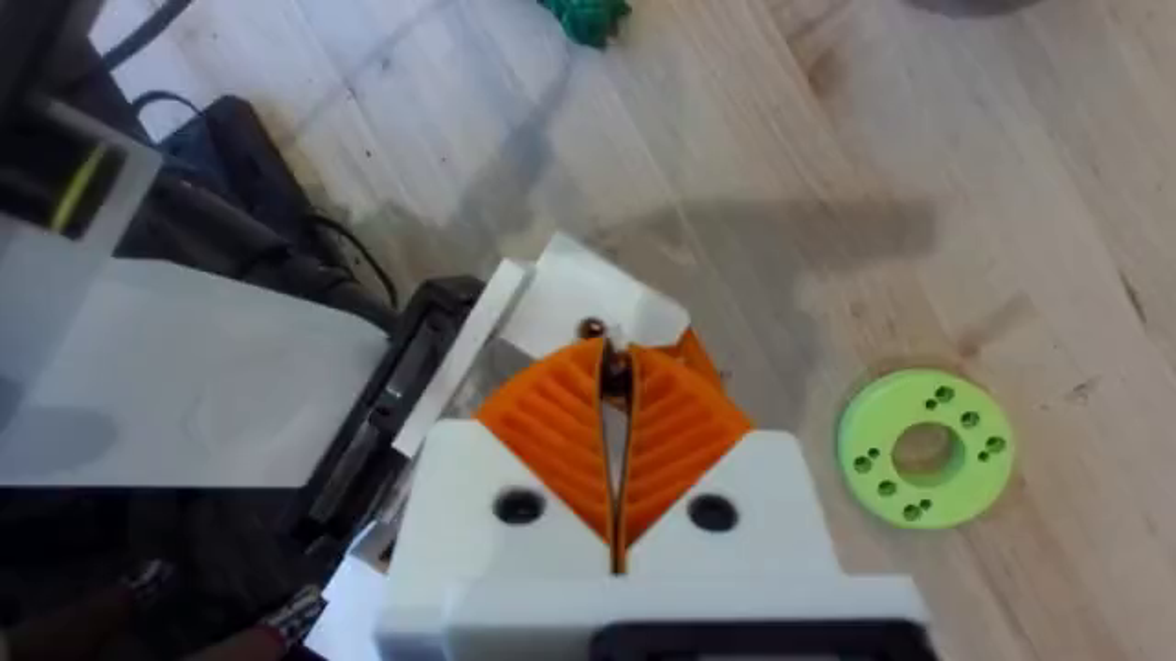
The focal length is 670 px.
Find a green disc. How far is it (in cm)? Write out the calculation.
Position in the image: (925, 496)
Edge pixels: (838, 448), (1013, 448)
Apparent span = 1013 - 838 = 175 px
True span ~ 9.0 cm
Depth = focal length * true span / apparent span = 670 * 9.0 / 175 = 34.5 cm
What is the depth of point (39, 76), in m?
0.113
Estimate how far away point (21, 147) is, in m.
0.119
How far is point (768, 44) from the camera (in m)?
0.367
